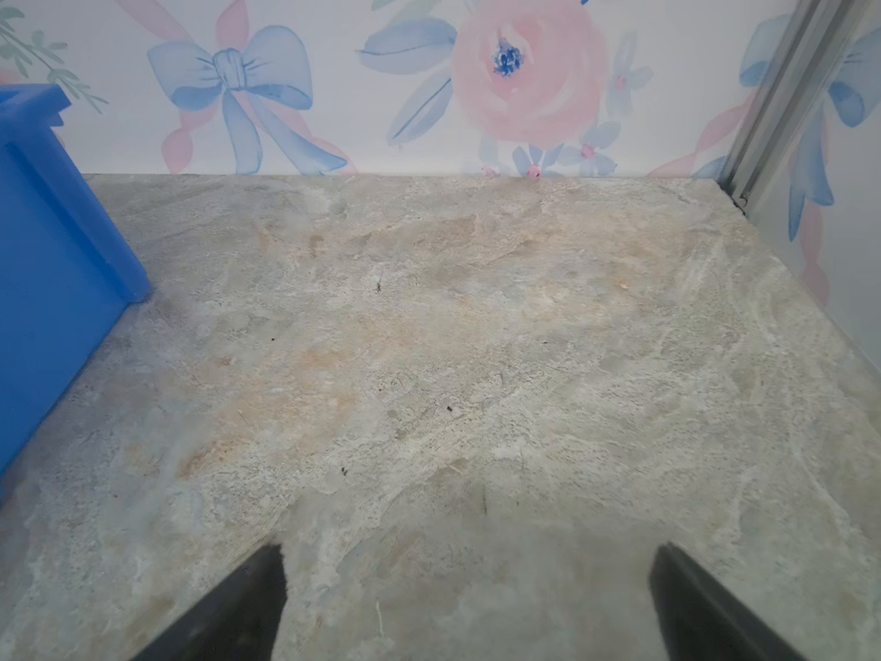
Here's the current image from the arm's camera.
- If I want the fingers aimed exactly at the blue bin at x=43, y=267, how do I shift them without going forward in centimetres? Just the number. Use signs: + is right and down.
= (-22.6, -2.8)
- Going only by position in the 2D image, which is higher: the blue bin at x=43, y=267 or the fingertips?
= the blue bin at x=43, y=267
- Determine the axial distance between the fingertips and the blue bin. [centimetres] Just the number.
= 14.1
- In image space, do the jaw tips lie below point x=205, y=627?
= no
